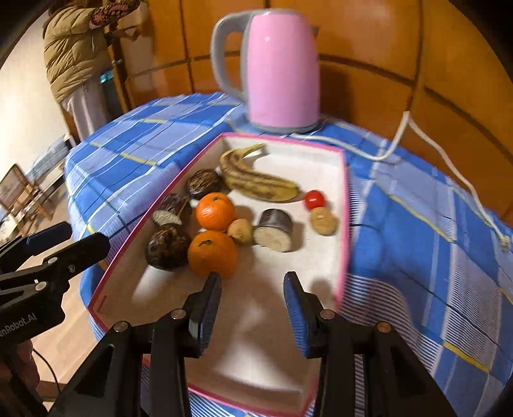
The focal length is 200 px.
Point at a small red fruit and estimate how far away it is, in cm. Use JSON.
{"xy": [314, 199], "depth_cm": 19.1}
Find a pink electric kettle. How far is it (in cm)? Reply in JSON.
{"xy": [275, 71], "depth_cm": 24.4}
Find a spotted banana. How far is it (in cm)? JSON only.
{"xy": [259, 181], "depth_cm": 20.5}
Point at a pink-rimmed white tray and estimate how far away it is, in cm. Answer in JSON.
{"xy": [344, 205], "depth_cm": 17.6}
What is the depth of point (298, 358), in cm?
11.9
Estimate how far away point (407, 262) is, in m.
0.164
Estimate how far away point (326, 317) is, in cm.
7.5
